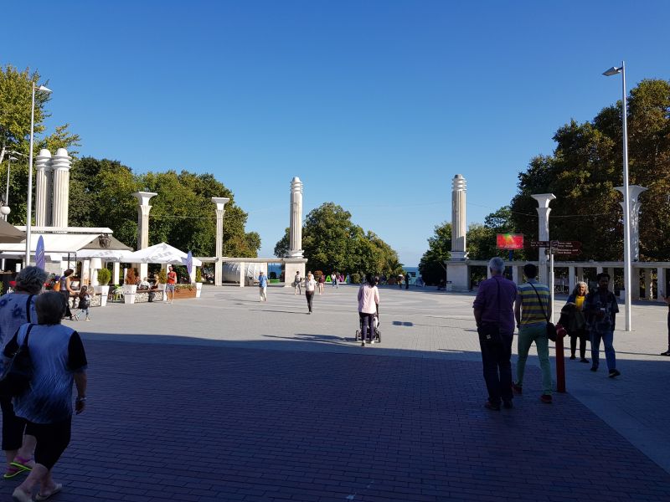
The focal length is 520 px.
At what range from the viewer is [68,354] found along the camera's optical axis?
379 centimetres

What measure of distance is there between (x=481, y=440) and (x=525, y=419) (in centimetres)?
105

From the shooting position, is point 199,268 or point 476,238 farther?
point 476,238

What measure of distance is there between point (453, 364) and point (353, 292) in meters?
31.0

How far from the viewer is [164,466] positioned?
14.9ft

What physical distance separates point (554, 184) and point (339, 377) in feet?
132

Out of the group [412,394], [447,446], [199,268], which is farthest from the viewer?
[199,268]

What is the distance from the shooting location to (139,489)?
4.07 meters

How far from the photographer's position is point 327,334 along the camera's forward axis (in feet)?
46.6

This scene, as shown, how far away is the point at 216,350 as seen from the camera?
1111 centimetres

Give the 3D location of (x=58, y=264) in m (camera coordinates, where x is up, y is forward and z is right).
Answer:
(-0.74, 28.05, -14.79)

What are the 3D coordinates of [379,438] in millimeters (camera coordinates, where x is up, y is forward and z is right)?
(-1944, 5426, 463)

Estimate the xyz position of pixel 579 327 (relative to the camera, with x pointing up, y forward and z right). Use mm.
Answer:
(-1435, 9828, 4587)

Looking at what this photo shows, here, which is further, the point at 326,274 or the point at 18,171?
the point at 326,274

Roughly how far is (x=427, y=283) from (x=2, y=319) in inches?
2534

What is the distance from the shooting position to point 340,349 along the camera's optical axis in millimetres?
11547

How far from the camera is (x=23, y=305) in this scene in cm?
445

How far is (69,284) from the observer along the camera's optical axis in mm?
19906

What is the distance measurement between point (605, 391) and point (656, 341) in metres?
7.56

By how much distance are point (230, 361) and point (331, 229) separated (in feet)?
181

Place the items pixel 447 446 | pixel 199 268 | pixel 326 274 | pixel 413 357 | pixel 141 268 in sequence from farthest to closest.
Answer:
pixel 326 274
pixel 199 268
pixel 141 268
pixel 413 357
pixel 447 446

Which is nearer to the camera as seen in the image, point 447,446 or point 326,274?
point 447,446

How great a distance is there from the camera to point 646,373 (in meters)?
9.22
